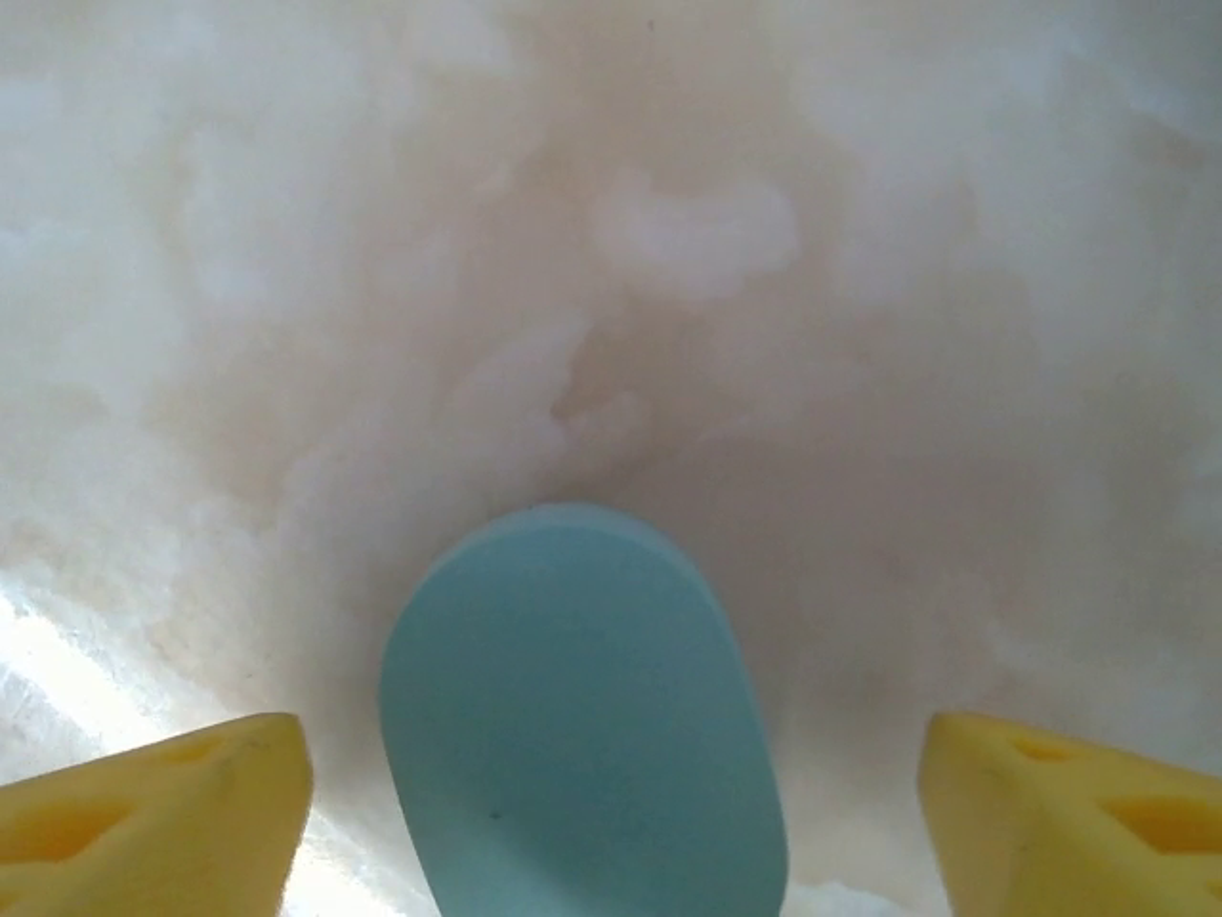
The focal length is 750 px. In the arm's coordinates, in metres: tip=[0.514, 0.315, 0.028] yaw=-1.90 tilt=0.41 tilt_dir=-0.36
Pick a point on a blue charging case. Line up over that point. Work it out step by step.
Blue charging case: at (583, 726)
Spot straight below the gripper: (616, 750)
Gap right in the picture ~ -0.004 m
Gap up in the picture ~ 0.008 m
Picture right, in the arm's axes = (cos(yaw), sin(yaw)) = (cos(-1.90), sin(-1.90)) = (-0.323, -0.946)
Picture up, in the arm's axes = (-sin(yaw), cos(yaw)) = (0.946, -0.323)
Move = gap right * picture right + gap up * picture up = -0.004 * (-0.323, -0.946) + 0.008 * (0.946, -0.323) = (0.009, 0.001) m
Goal = tip + move = (0.514, 0.315) + (0.009, 0.001) = (0.523, 0.316) m
Length of the move = sqrt(0.009**2 + 0.001**2) = 0.009 m
Lined up before the move (within 0.02 m)? 0.009 < 0.02, so yes
